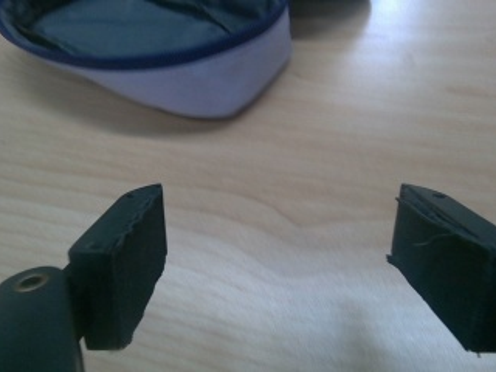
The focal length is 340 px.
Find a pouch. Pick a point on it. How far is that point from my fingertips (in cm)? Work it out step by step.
Where the fingertips would meet: pixel (277, 205), depth ≈ 11.2 cm
Pouch: pixel (188, 56), depth ≈ 16.8 cm
Forward = object depth - fingertip depth = 16.8 - 11.2 = 5.6 cm
Right of the fingertips ≈ -4.0 cm
Down from the fingertips ≈ -7.1 cm
Straight-line distance = √(forward² + right² + down²) = √(5.6² + (-4.0)² + (-7.1)²) = 9.9 cm
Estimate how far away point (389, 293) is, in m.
0.135
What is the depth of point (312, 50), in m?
0.234
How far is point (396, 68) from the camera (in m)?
0.215
